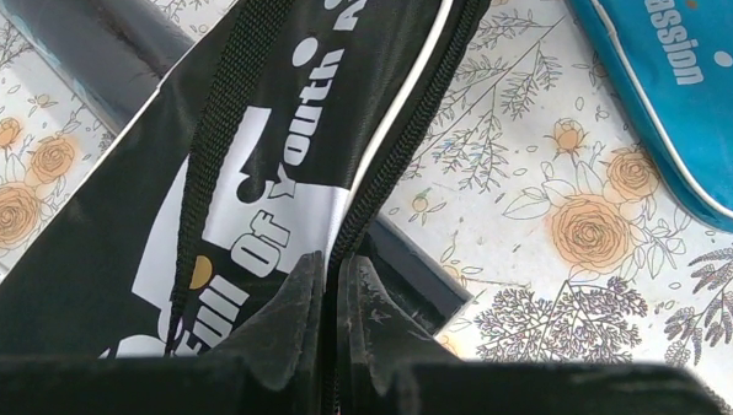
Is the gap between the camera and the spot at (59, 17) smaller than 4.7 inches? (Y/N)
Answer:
N
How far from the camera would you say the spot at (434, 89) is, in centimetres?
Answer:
Maybe 15.3 centimetres.
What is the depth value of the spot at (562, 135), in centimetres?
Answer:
Approximately 29.5 centimetres.
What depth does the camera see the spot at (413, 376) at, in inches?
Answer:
Roughly 1.3 inches.
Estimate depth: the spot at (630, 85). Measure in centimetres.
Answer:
Its depth is about 28.8 centimetres.
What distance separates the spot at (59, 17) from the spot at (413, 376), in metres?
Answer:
It's about 0.315 metres.
